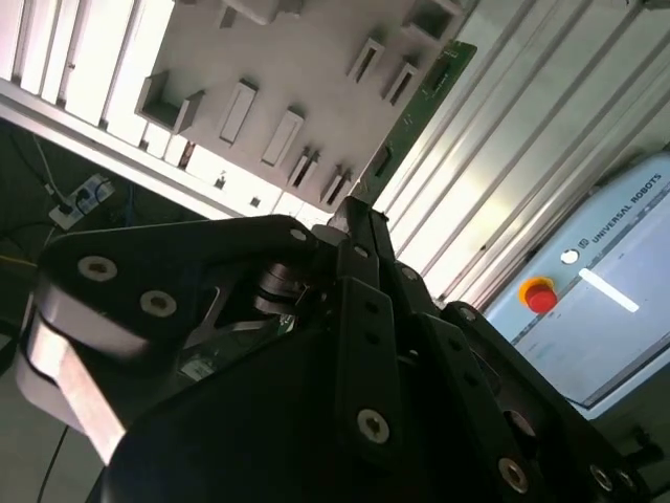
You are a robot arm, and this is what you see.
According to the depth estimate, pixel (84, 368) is 6.9 centimetres from the camera.
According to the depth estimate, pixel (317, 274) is 11.8 centimetres from the camera.
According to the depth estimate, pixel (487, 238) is 44.3 centimetres from the camera.
